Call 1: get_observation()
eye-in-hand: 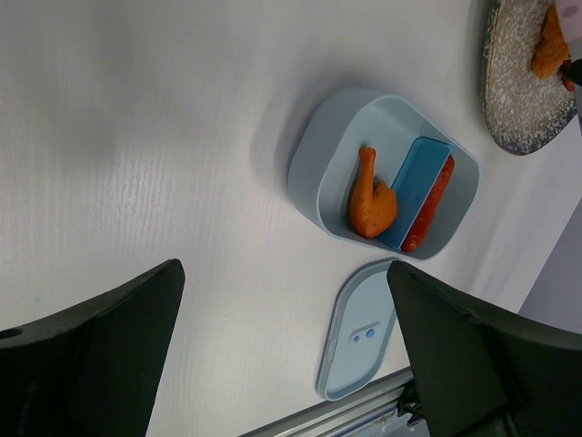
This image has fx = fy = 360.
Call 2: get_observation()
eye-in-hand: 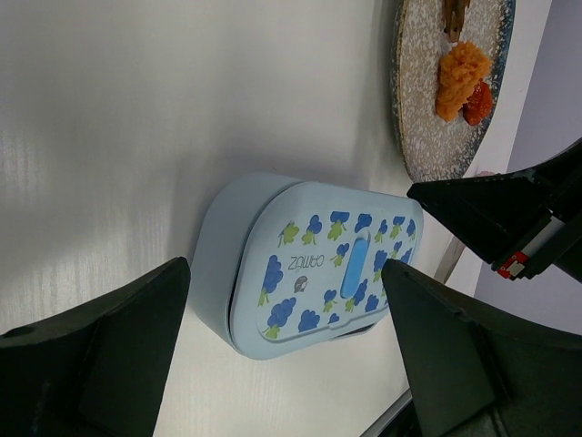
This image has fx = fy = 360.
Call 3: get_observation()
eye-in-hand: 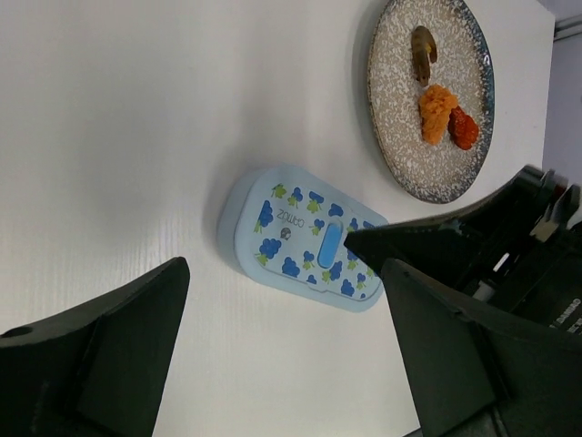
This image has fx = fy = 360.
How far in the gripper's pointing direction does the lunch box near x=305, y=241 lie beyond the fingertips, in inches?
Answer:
4.1 in
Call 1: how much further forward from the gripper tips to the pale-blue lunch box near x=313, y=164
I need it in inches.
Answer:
3.6 in
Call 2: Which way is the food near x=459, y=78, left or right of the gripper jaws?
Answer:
right
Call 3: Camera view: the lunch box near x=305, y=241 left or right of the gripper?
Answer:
right
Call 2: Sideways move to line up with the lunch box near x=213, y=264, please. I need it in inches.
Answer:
left by 1.4 in
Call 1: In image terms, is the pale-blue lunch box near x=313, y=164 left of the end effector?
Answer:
no
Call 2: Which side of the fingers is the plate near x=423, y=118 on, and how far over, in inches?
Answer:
right by 5.0 in
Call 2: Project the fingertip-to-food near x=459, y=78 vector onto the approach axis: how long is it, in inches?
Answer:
9.0 in
